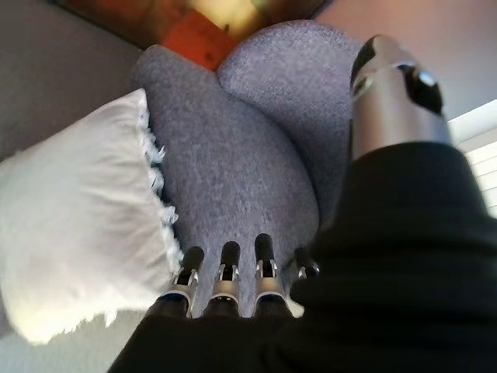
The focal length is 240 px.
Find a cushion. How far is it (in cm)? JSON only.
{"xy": [88, 246], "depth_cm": 35.7}
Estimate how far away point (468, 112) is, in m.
0.78
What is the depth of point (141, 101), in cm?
47.2
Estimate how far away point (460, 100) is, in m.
0.79
